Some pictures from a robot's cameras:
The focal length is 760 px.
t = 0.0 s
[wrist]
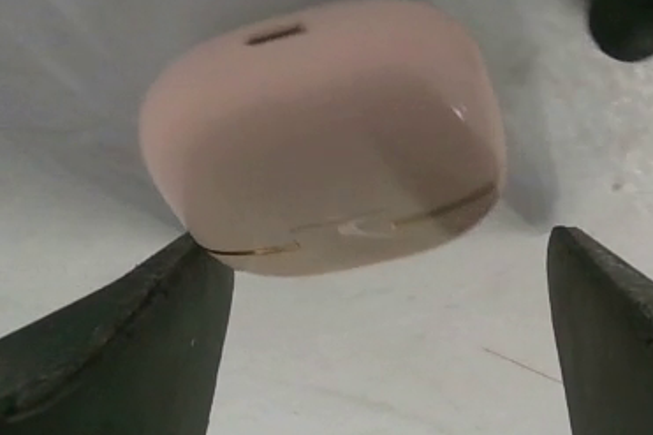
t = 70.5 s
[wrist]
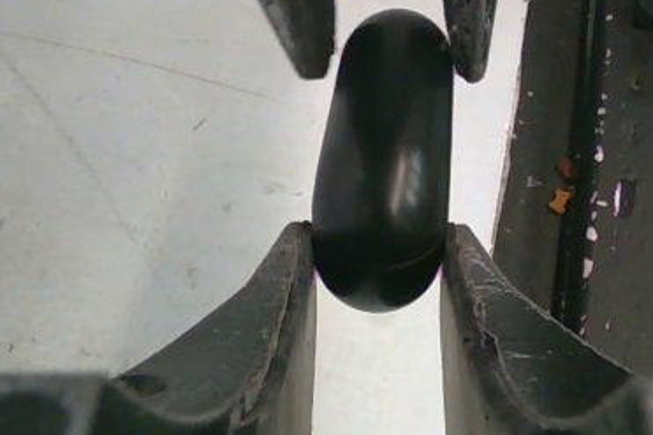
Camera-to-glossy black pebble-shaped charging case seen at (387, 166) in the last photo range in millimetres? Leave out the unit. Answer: 127
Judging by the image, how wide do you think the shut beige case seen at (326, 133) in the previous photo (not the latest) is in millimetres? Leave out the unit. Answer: 52
